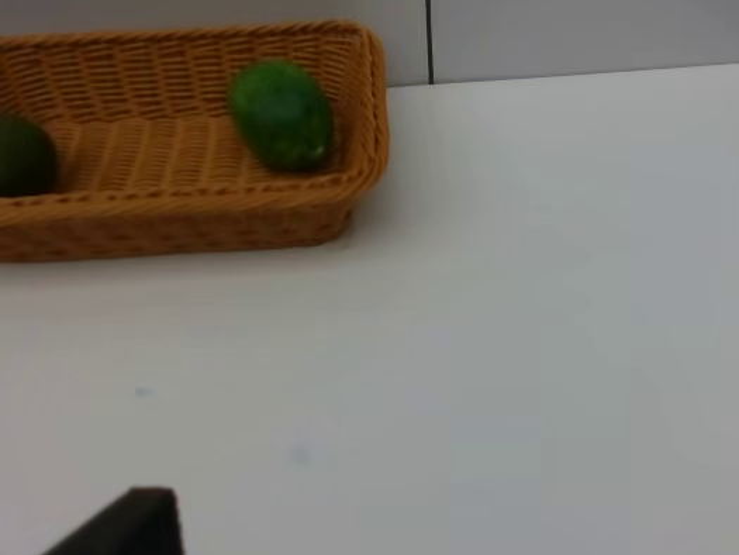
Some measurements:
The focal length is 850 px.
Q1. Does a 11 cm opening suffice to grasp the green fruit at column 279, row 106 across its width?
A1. Yes.

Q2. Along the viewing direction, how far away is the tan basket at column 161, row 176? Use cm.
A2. Roughly 58.8 cm.

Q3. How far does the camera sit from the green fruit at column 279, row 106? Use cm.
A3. Roughly 55.9 cm.

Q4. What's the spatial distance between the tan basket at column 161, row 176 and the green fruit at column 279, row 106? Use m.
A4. Roughly 0.101 m.

